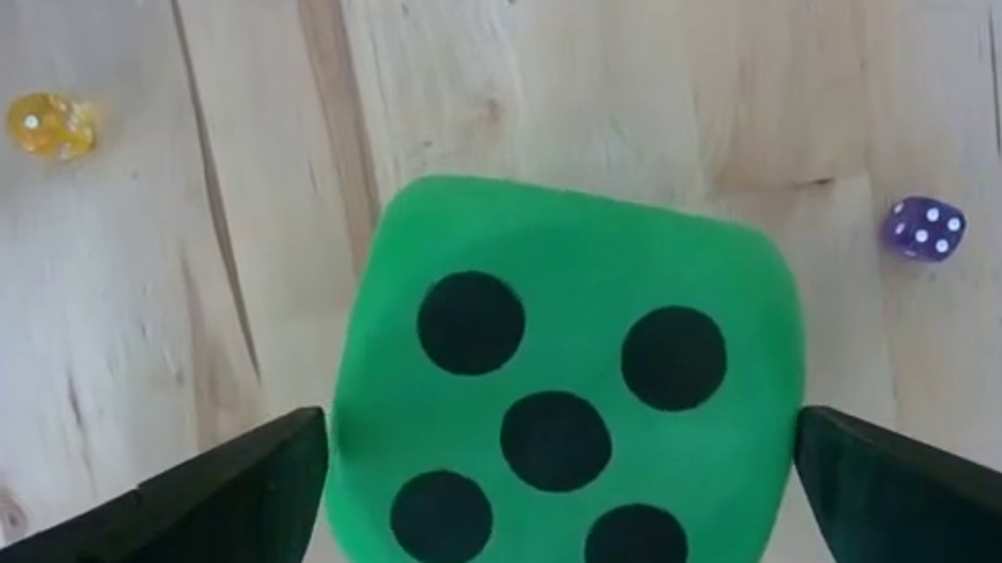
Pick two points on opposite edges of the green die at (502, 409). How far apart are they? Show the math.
Actual size ≈ 7.6 cm
Opposite edges: (338, 378), (789, 465)
Size in pixels = √((789 - 338)² + (465 - 378)²) = 459 px
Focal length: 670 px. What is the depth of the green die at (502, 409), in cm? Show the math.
Distance from the camera = focal length · actual size / size in pixels = 670 · 7.6 / 459 = 11.1 cm
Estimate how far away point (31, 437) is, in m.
0.19
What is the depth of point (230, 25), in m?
0.18
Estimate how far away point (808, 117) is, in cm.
17.4
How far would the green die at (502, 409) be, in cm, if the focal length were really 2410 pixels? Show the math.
Distance from the camera = focal length · actual size / size in pixels = 2410 · 7.6 / 459 = 39.9 cm
